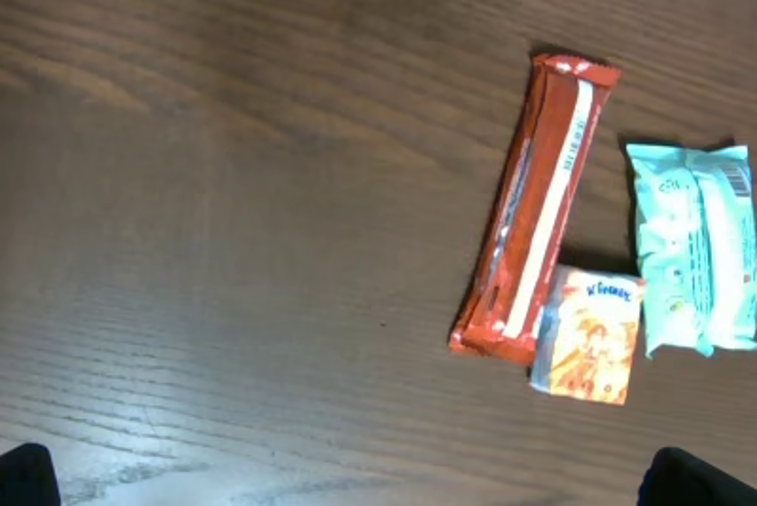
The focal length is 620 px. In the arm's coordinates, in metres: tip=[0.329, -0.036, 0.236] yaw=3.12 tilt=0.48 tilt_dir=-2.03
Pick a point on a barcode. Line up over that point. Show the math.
Barcode: at (733, 173)
Where the gripper would land: (245, 314)
Gap right in the picture ≈ 0.266 m
Gap up in the picture ≈ 0.080 m
Picture right, in the arm's axes = (cos(yaw), sin(yaw)) = (cos(3.12), sin(3.12)) = (-1.000, 0.022)
Picture up, in the arm's axes = (-sin(yaw), cos(yaw)) = (-0.022, -1.000)
Move = gap right × picture right + gap up × picture up = 0.266 × (-1.000, 0.022) + 0.080 × (-0.022, -1.000) = (-0.268, -0.074) m
New position = tip + move = (0.329, -0.036) + (-0.268, -0.074) = (0.061, -0.110) m
Distance to move = √((-0.268)² + (-0.074)²) = 0.278 m
Lined up already (within 0.02 m)? 0.278 ≥ 0.02, so no
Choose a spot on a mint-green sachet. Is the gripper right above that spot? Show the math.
Mint-green sachet: at (695, 222)
Where the gripper would land: (245, 314)
Gap right in the picture ≈ 0.247 m
Gap up in the picture ≈ 0.052 m
Picture right, in the arm's axes = (cos(yaw), sin(yaw)) = (cos(3.12), sin(3.12)) = (-1.000, 0.022)
Picture up, in the arm's axes = (-sin(yaw), cos(yaw)) = (-0.022, -1.000)
Move = gap right × picture right + gap up × picture up = 0.247 × (-1.000, 0.022) + 0.052 × (-0.022, -1.000) = (-0.248, -0.047) m
New position = tip + move = (0.329, -0.036) + (-0.248, -0.047) = (0.081, -0.083) m
Distance to move = √((-0.248)² + (-0.047)²) = 0.252 m
Lined up (within 0.02 m)? 0.252 ≥ 0.02, so no
